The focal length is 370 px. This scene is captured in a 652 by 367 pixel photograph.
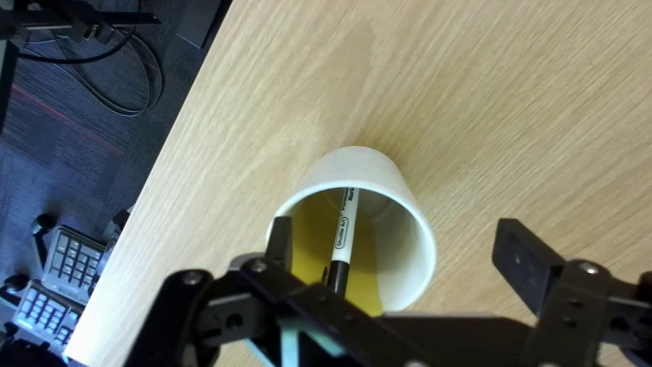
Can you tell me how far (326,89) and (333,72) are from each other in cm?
1.3

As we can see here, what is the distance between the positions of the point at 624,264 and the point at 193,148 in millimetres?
369

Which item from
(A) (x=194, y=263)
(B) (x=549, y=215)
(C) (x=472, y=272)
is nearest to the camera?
(B) (x=549, y=215)

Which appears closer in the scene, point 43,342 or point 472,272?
point 472,272

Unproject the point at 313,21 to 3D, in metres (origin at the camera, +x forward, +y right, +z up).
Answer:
(0.255, -0.009, 0.112)

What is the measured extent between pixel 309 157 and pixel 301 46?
8.4 centimetres

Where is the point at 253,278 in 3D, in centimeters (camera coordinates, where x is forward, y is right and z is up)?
(10.9, -2.1, -2.7)

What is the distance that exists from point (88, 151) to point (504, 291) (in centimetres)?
127.9

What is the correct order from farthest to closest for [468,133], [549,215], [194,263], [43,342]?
[43,342]
[194,263]
[549,215]
[468,133]

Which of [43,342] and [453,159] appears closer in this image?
[453,159]

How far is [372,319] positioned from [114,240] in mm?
615

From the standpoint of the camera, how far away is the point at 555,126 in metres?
0.268

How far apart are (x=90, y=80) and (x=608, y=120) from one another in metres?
1.240

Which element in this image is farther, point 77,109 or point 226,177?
point 77,109

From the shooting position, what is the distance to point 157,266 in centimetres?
37.2

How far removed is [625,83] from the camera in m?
0.250

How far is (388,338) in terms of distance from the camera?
0.251 ft

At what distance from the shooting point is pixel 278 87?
27.9cm

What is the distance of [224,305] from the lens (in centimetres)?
11.0

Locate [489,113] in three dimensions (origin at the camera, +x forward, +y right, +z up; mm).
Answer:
(269, 117, 52)

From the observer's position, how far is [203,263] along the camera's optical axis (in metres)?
0.363

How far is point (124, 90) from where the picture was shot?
3.579 ft

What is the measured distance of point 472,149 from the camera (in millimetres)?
283
